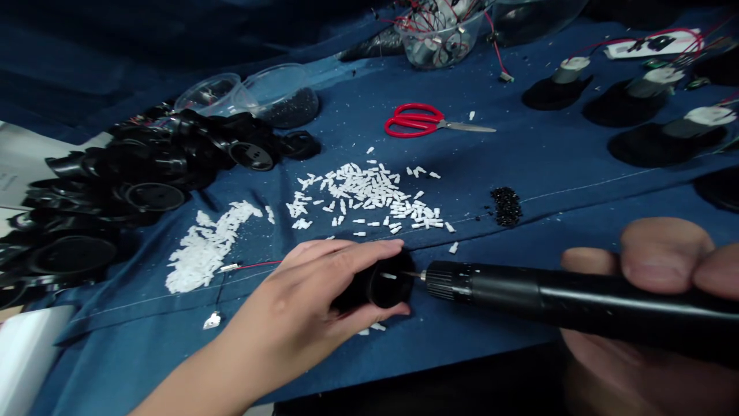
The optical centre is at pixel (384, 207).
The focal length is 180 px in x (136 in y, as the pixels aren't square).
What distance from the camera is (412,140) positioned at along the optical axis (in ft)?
0.816

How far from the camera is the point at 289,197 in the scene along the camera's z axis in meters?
0.246

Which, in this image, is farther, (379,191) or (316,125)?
(316,125)

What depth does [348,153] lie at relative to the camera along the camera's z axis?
0.263 metres

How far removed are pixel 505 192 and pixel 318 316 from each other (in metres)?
0.214

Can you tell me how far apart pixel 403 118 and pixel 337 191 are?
17.2 cm

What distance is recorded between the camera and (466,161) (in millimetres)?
218

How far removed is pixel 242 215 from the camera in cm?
25.4

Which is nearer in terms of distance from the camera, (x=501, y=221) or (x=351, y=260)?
(x=351, y=260)

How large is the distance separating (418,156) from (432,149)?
0.022 m

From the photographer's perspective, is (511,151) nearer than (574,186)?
No

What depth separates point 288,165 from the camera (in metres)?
0.279

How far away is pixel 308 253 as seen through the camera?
0.155m

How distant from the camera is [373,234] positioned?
0.204 m

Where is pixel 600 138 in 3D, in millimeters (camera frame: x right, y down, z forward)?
(235, -99, 197)

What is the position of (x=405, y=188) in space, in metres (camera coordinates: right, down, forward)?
(0.025, -0.028, 0.219)

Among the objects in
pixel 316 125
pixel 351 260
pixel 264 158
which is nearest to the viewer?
pixel 351 260

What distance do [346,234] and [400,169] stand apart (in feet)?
0.415

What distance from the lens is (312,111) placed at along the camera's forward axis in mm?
311

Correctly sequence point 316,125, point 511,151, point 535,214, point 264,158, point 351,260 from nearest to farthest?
point 351,260
point 535,214
point 511,151
point 264,158
point 316,125

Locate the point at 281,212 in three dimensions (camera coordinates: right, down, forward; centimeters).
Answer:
(-13.3, 1.0, 23.4)

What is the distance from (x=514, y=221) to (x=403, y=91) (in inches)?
12.49

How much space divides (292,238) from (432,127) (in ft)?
0.877
